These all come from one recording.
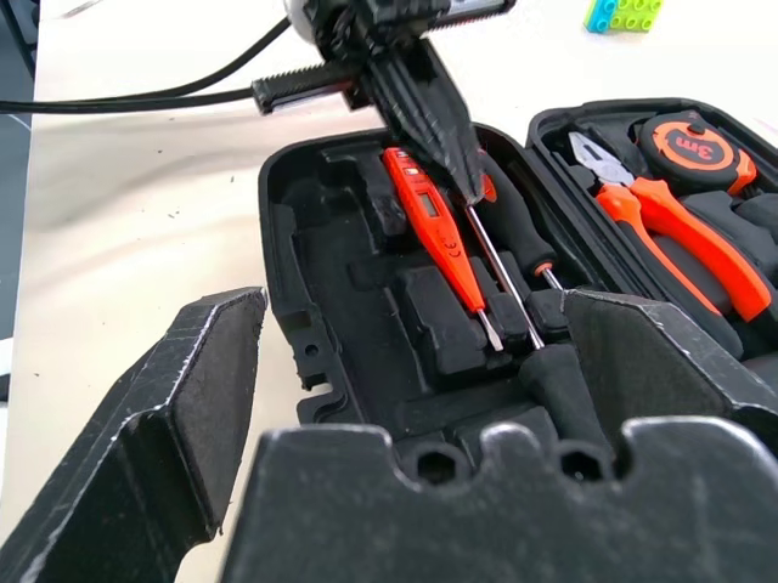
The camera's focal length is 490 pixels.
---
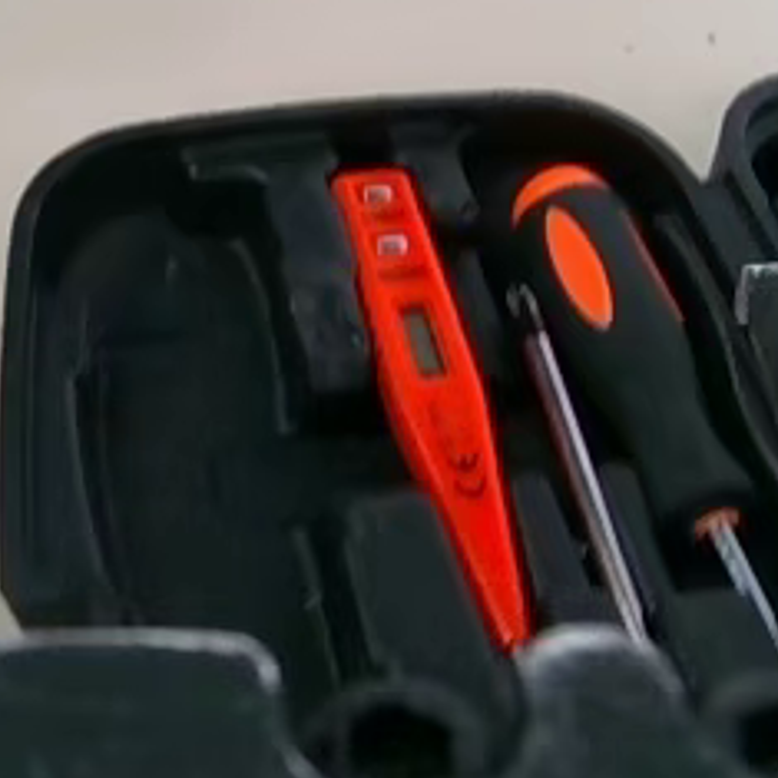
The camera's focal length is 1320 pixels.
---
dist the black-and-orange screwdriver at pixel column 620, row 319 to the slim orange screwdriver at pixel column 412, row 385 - 44 millimetres
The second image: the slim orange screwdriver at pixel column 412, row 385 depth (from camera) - 239 millimetres
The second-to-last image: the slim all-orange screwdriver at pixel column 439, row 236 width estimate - 16 millimetres
